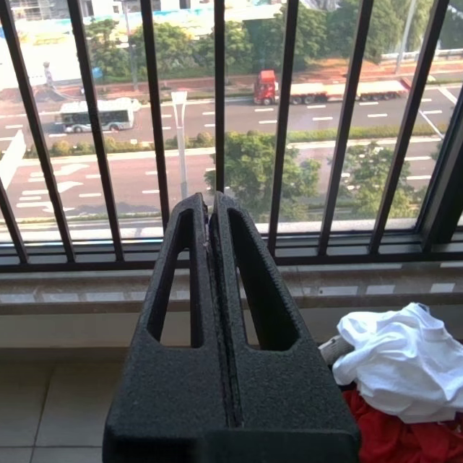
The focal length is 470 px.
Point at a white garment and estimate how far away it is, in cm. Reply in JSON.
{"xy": [411, 368], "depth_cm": 80.9}
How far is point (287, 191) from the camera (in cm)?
108.6
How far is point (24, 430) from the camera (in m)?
1.221
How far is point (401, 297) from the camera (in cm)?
111.8
